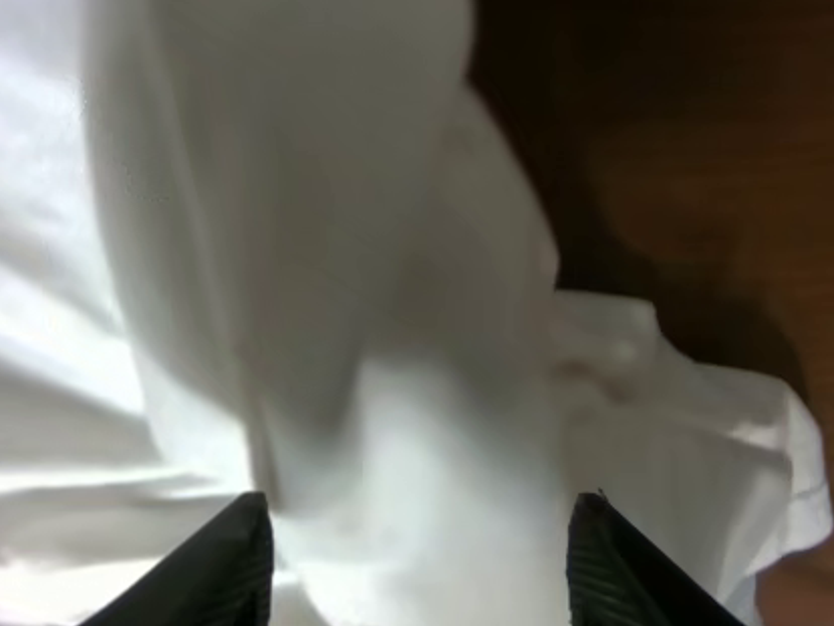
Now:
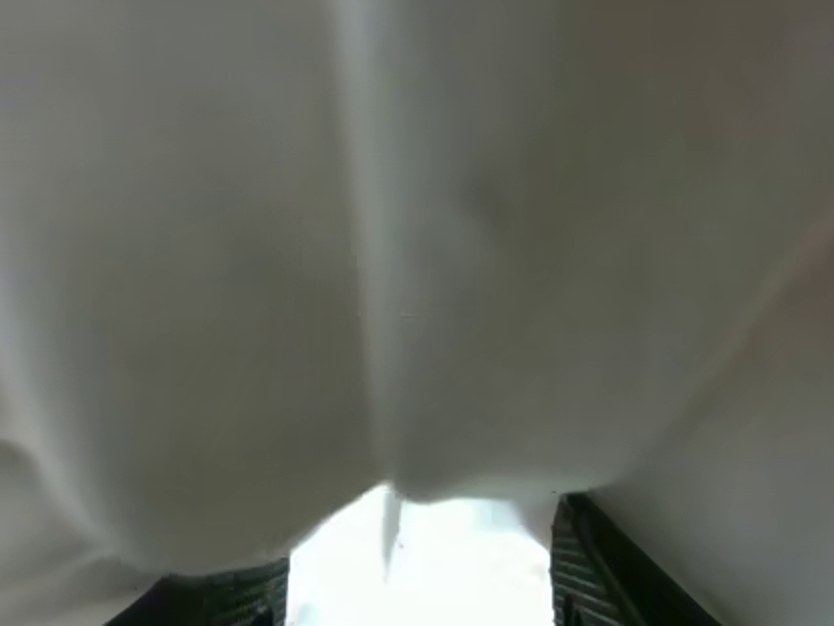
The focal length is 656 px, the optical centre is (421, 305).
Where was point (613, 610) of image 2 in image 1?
on the gripper
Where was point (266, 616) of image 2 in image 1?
on the gripper
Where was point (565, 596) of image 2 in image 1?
on the gripper
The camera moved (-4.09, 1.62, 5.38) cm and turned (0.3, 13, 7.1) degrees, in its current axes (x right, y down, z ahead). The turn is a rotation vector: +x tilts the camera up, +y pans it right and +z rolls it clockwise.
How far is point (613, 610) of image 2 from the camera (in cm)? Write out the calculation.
Same point in image 1: it moves with the camera, so can't triangulate
Depth ≈ 6.8 cm
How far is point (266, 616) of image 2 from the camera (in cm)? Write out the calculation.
Same point in image 1: it moves with the camera, so can't triangulate
Depth ≈ 8.4 cm
